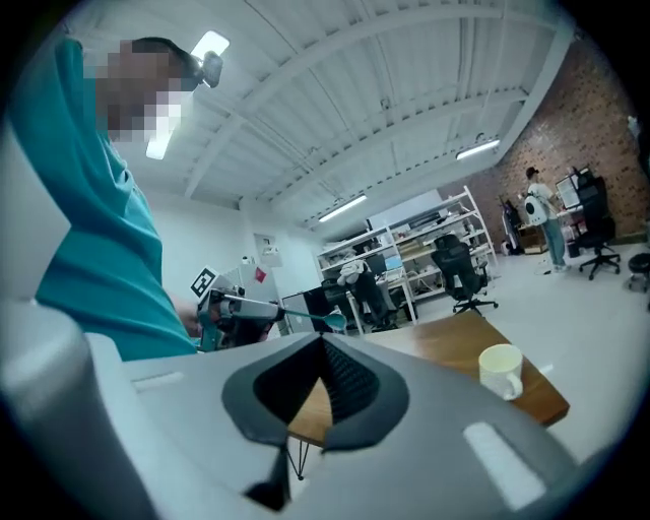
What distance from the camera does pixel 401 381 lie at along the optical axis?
1.95 inches

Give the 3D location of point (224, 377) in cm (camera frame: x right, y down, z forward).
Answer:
(-4.0, 5.0, 4.6)

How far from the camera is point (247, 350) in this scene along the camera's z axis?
0.07 m

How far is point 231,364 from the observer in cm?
5.6

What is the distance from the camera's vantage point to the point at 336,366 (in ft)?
0.28

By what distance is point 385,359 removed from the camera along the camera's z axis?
0.07 metres

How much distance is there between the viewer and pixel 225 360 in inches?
2.27

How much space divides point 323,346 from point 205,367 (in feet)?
0.24

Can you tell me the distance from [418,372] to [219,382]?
0.278ft

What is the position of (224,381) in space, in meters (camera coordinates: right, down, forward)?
(-0.039, 0.050, 0.044)

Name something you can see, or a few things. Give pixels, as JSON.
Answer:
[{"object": "teal spoon", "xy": [332, 323]}, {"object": "cup", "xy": [499, 367]}]

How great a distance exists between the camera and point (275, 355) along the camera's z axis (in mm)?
70

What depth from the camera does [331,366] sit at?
93 mm
